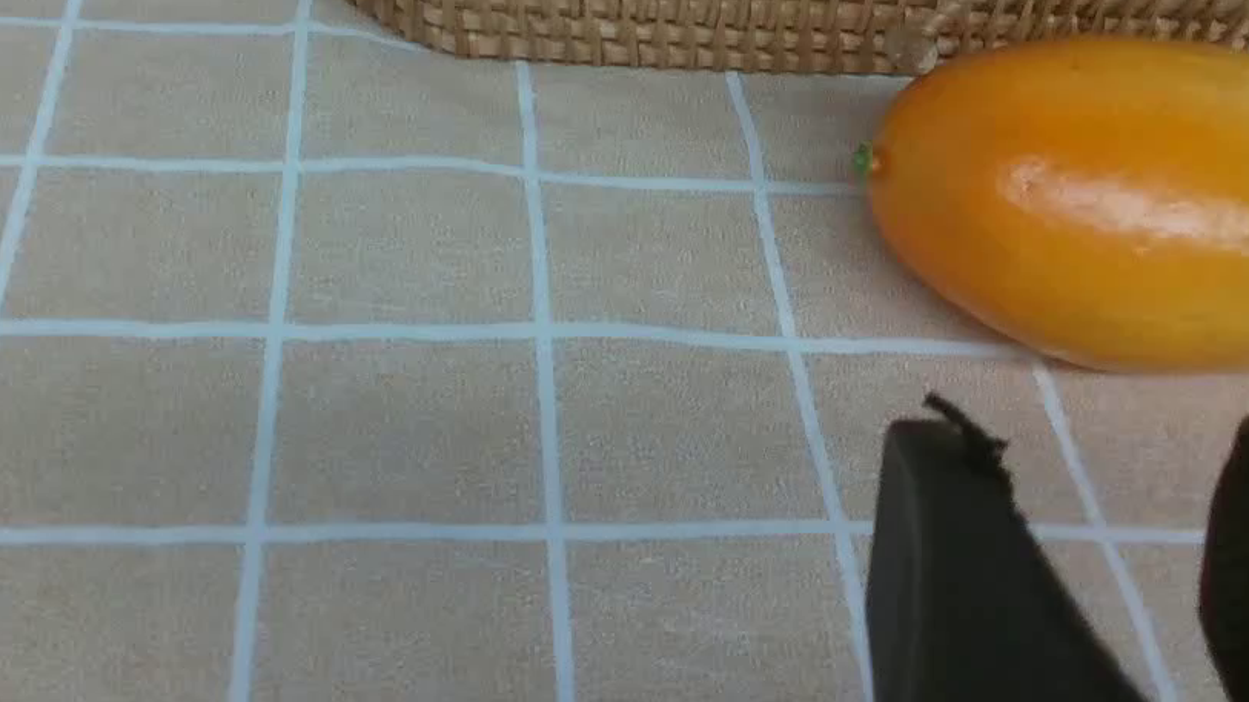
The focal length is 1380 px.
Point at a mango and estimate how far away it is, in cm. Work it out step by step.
Location: (1177, 208)
Edge pixels: (1198, 43), (1198, 370)
Size in the image = 370 - 43 = 327 px
True size ≈ 6.1 cm
Depth = focal length · true size / size in the image = 1380 · 6.1 / 327 = 25.7 cm
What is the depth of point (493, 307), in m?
0.260
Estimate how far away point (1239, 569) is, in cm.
10.9
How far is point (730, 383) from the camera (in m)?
0.255
